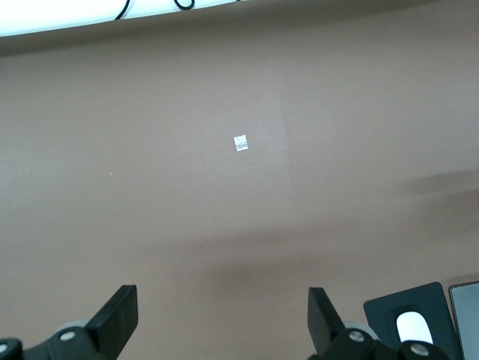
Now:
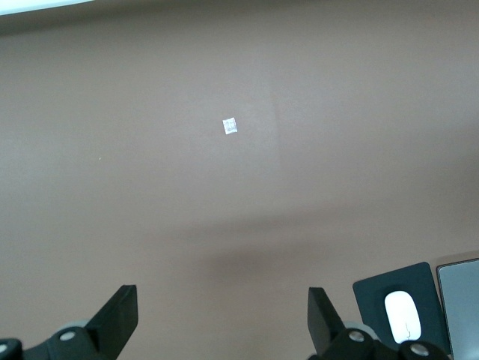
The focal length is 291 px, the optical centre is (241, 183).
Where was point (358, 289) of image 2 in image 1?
[369, 309]
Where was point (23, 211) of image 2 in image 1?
[32, 225]
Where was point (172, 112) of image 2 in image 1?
[184, 128]
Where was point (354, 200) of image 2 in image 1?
[364, 218]
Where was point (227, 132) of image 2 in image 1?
[238, 149]
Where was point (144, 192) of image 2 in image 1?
[154, 207]
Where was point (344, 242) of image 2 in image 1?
[355, 260]
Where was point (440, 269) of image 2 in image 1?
[453, 290]
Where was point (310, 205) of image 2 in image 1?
[321, 222]
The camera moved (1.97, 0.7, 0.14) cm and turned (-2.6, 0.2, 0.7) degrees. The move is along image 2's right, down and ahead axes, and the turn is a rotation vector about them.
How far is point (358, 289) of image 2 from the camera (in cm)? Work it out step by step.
Match in image 1: (369, 309)
Lens distortion: small
With the camera's turn undone = (369, 309) rotated by (2.6, -0.2, -0.7) degrees = (367, 292)
Shift in x = 367 - 358 = 9 px, too small to triangulate
Estimated depth ≈ 60.0 cm
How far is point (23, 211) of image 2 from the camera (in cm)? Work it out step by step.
Match in image 1: (32, 225)
Lens distortion: small
With the camera's turn undone = (32, 225) rotated by (2.6, -0.2, -0.7) degrees = (32, 214)
Shift in x = 32 - 23 = 9 px, too small to triangulate
Estimated depth ≈ 61.6 cm
